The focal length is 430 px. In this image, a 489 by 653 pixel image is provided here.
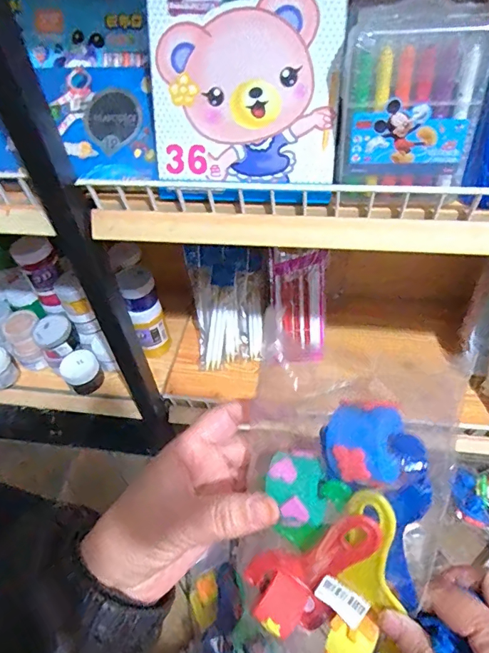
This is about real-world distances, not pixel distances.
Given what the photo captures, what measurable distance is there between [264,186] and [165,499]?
27.9cm

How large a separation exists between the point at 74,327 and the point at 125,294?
0.145 meters

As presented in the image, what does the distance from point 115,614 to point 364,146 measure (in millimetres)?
377

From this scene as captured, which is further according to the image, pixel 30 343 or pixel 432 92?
pixel 30 343

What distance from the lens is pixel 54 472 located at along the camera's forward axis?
0.847m

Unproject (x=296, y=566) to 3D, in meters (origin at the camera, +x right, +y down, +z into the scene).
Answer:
(0.033, 0.153, 0.278)

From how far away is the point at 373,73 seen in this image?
33.5 cm

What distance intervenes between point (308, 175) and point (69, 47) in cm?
29.7

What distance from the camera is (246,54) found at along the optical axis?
36.5cm

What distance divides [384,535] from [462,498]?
513mm

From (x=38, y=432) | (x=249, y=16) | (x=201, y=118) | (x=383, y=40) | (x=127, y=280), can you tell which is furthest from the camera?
(x=38, y=432)

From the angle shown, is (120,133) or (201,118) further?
(120,133)

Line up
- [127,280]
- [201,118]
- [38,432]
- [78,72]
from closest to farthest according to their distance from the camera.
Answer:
[201,118] → [78,72] → [127,280] → [38,432]

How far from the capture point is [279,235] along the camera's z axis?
1.386ft

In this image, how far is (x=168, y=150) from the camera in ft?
1.342

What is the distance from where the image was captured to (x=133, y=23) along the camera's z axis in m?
0.444

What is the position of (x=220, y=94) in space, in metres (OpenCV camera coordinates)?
(-0.021, -0.209, 0.382)

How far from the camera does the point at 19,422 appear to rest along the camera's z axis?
0.861 metres

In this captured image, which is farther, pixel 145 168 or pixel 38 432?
pixel 38 432

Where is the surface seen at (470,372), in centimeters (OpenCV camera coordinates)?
(37.4, 7.5, 70.2)

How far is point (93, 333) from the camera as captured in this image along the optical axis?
2.549 feet

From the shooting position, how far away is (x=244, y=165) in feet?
1.321

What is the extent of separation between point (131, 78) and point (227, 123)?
0.451 feet
